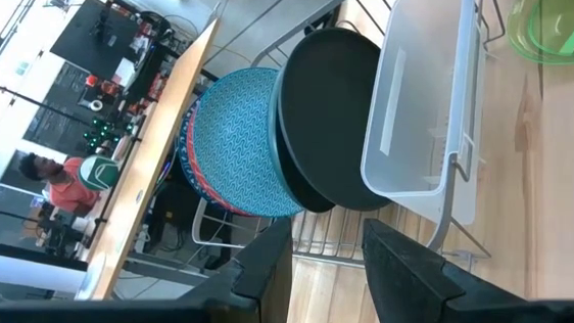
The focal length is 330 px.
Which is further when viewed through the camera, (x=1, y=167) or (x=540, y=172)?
(x=1, y=167)

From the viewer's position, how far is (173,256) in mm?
2165

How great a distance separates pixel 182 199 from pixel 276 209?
198.1 centimetres

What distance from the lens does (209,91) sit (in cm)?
44.3

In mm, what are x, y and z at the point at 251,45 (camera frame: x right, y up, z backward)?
(-377, 1245, -3618)

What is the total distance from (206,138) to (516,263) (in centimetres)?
35.9

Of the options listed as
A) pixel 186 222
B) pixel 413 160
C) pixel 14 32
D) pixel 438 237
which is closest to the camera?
pixel 438 237

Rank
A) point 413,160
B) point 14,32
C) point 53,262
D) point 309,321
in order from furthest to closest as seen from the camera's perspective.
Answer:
point 14,32
point 53,262
point 309,321
point 413,160

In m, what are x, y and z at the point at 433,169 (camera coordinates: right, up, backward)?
(0.134, -0.007, -0.297)

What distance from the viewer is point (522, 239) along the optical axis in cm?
27.1

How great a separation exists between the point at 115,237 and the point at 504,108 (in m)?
1.834

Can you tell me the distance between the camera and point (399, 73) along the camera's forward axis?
0.921ft

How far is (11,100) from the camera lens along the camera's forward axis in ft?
8.582

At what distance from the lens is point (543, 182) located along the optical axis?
10.87 inches

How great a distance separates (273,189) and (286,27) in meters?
2.998

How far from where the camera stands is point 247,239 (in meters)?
2.136

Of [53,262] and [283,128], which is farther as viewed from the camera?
[53,262]

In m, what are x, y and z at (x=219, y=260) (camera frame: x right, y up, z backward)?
(-0.463, -0.674, -2.251)

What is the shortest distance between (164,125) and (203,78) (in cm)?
124.4

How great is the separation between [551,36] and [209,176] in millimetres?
400

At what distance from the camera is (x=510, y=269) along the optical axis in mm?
269

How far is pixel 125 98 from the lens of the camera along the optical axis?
2750 mm

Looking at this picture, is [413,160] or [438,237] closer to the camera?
[438,237]
